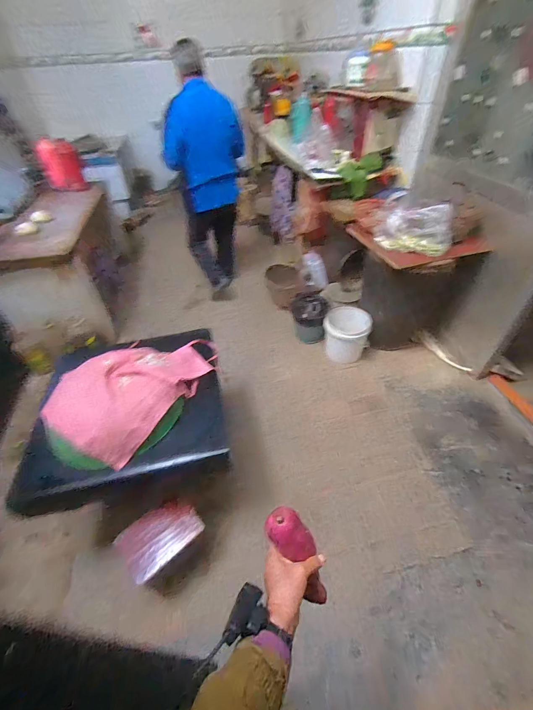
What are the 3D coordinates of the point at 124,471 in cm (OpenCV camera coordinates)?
(-47.1, 38.9, 103.3)

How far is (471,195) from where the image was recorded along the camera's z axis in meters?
1.570

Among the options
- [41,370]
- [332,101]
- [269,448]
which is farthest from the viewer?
[332,101]

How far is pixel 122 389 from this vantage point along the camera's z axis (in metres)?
1.068

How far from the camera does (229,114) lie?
199.4 centimetres

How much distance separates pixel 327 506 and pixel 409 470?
1.462ft

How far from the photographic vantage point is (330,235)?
2126mm

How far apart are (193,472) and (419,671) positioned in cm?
105.2

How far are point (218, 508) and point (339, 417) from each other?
0.779 m

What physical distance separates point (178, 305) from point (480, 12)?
7.678 ft

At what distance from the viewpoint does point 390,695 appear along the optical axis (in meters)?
0.994

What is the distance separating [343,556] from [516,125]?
81.11 inches

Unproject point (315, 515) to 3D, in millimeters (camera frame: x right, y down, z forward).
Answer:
(225, 733, 1417)

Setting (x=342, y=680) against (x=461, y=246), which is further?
(x=461, y=246)

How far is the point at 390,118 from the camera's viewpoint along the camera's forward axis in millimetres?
1908

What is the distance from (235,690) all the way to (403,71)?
2.594 meters

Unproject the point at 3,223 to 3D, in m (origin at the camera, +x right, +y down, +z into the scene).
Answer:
(-1.642, -0.820, 1.934)

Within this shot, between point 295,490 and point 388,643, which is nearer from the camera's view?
point 388,643

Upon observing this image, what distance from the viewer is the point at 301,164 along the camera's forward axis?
2.237 meters

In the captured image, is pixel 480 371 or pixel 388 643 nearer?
pixel 388 643

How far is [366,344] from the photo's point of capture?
6.578 feet

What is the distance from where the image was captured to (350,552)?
50.55 inches

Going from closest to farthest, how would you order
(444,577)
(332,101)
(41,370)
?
(444,577) → (41,370) → (332,101)
